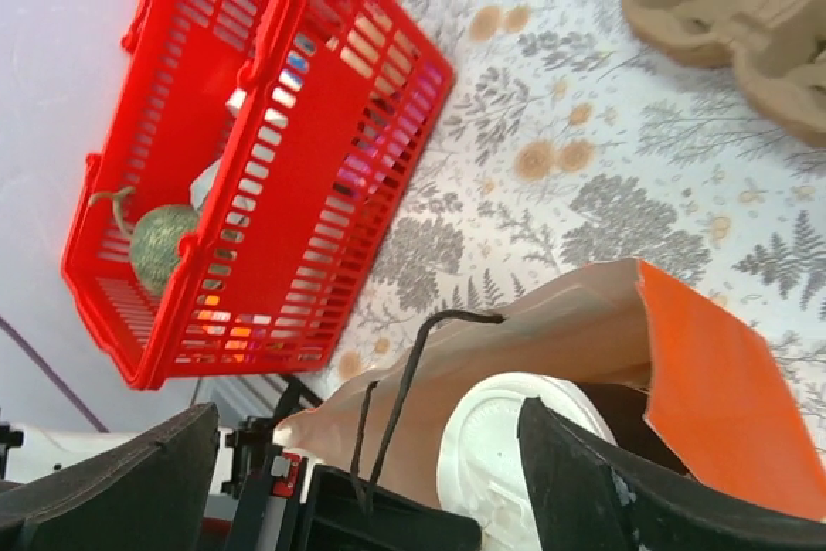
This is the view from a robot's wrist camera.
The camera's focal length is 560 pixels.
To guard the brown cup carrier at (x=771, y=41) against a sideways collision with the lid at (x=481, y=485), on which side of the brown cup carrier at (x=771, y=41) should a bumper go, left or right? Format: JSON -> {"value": "left"}
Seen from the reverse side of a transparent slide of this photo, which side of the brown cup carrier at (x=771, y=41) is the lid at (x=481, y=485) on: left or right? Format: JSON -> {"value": "right"}
